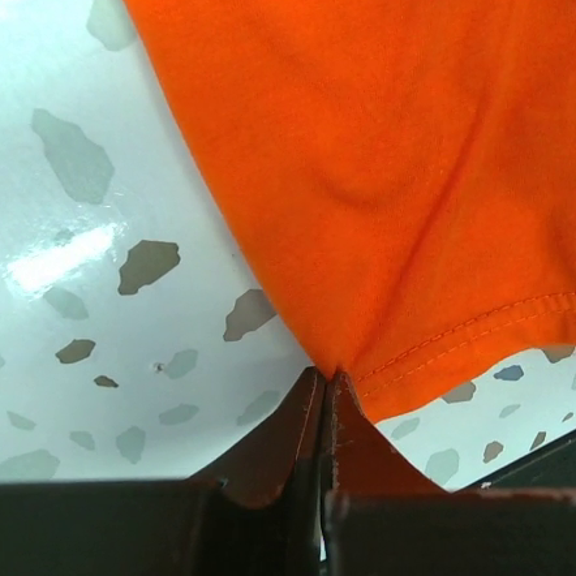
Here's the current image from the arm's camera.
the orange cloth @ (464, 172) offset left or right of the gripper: 3.8 centimeters right
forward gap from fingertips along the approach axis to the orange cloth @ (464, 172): 3.7 centimeters
